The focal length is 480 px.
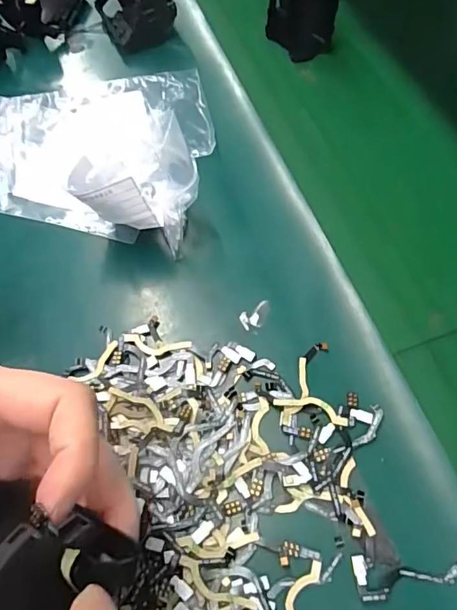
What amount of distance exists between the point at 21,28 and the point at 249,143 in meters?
0.23

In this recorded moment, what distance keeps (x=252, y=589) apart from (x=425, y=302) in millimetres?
180

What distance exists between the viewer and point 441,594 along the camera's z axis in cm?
20.9

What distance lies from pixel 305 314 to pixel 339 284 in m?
0.03

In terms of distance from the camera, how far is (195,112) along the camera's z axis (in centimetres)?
35.6

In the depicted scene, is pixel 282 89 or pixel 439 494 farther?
pixel 282 89

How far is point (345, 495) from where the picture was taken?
22.8 cm

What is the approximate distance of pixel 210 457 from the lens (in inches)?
9.21

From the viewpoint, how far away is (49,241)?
0.31m

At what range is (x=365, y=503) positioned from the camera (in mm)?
227

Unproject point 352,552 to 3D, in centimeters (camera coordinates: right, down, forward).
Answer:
(5.5, 11.0, 21.8)

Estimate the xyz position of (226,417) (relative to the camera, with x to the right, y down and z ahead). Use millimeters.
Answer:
(-1, 56, 243)

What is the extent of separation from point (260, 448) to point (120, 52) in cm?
33.7

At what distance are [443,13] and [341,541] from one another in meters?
0.60

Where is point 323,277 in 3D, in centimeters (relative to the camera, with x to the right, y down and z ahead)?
(5.4, -1.6, 27.6)

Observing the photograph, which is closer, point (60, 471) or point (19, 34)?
point (60, 471)

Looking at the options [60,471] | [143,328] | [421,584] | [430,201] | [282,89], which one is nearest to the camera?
[60,471]

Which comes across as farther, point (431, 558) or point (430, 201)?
point (430, 201)

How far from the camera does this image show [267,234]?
0.30m

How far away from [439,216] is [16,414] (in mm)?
274

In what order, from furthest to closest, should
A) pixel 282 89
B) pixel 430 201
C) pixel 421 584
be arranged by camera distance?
pixel 282 89
pixel 430 201
pixel 421 584

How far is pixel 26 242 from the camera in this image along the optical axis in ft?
1.02

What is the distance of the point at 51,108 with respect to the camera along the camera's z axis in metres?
0.37
